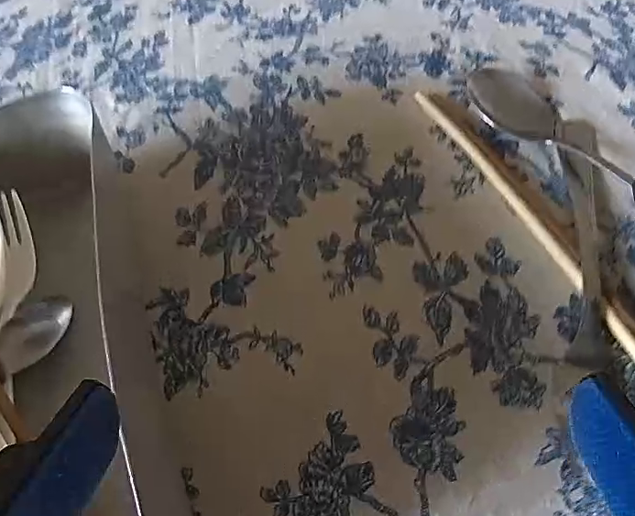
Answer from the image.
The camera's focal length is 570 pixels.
**Question:** Which has the larger distance to the camera, the metal tray near (x=101, y=242) or the spot at (x=324, y=11)?
a) the metal tray near (x=101, y=242)
b) the spot at (x=324, y=11)
**Answer:** b)

**Question:** What distance separates the spot at (x=565, y=181) from the camera?
a) 57.3 in
b) 9.2 in
c) 31.1 in
d) 16.9 in
**Answer:** b)

**Question:** In the actual world, the metal tray near (x=101, y=242) is how far from the spot at (x=32, y=54)?
a) 9.3 in
b) 16.8 in
**Answer:** a)

**Question:** What's the camera depth reading for the spot at (x=177, y=327)?
a) 8.1 in
b) 17.2 in
**Answer:** a)

**Question:** What's the depth to the spot at (x=380, y=69)?
a) 27.9 in
b) 11.2 in
c) 17.7 in
d) 7.1 in
**Answer:** b)

**Question:** In terms of depth, which comes first from the camera: the spot at (x=48, y=495) or the spot at (x=32, y=54)?
a) the spot at (x=32, y=54)
b) the spot at (x=48, y=495)
**Answer:** b)

